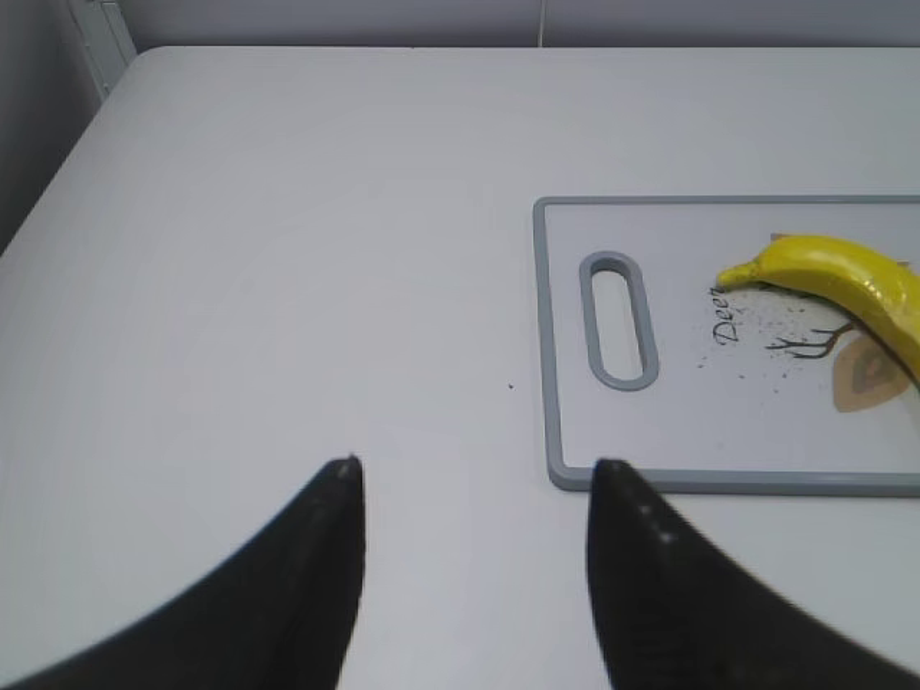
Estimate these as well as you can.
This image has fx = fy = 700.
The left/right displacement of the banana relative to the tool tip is 21.8 cm to the right.
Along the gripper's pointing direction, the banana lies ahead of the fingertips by 30.2 cm.
